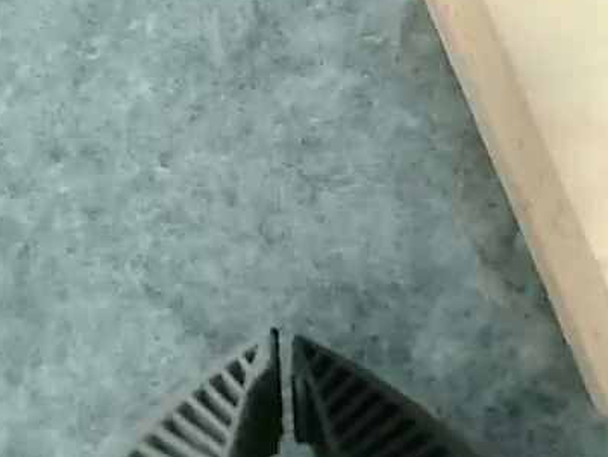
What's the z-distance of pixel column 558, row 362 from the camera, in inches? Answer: Approx. 5.5 inches
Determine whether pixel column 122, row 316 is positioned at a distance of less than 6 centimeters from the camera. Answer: No
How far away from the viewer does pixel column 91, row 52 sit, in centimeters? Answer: Approx. 15.8 centimeters
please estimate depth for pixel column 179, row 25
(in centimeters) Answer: Approx. 15.7 centimeters
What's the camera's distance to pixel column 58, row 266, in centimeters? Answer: Approx. 14.9 centimeters
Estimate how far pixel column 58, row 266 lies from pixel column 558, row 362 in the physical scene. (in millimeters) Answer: Approx. 107 millimeters
